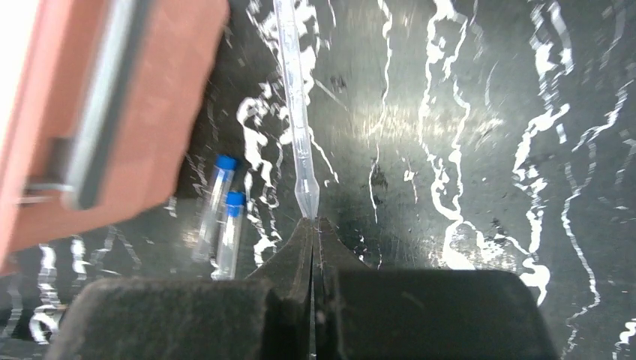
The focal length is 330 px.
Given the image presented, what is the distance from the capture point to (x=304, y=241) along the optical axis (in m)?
0.111

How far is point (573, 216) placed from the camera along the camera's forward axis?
0.200 metres

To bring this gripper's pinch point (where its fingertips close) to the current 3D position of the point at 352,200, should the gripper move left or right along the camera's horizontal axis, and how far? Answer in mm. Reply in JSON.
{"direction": "right", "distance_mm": 26}

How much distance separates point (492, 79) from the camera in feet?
0.680

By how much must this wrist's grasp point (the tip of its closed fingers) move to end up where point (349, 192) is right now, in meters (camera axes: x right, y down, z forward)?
(0.024, -0.013, 0.079)

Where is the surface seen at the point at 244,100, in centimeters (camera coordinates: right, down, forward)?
(-5.5, -6.2, 24.2)

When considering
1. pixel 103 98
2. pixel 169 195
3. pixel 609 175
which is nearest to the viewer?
pixel 103 98

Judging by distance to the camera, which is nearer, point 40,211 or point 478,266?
point 40,211

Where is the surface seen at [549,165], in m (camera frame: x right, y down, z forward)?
(0.145, -0.011, 0.202)

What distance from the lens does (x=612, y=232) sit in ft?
0.644

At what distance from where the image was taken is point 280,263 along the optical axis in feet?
0.300

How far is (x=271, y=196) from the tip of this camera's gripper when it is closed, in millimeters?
98

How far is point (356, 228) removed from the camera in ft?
0.749

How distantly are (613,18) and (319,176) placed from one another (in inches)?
7.99

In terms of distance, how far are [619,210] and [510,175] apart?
6.5 centimetres

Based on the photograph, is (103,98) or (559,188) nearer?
(103,98)

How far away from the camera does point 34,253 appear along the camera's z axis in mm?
288

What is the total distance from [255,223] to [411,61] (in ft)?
0.520

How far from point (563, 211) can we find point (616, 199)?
29 millimetres

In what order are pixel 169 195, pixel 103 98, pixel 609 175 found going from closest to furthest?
pixel 103 98
pixel 609 175
pixel 169 195

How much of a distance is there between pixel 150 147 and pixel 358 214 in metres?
0.142

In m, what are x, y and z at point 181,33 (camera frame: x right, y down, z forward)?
(-0.080, -0.087, 0.187)

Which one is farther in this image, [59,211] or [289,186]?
[289,186]

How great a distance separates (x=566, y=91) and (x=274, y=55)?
0.193m

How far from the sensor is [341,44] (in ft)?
0.742

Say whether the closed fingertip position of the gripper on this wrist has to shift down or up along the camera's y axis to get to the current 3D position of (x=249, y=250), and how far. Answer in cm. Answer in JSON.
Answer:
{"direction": "down", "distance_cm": 3.2}

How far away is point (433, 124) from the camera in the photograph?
0.216m
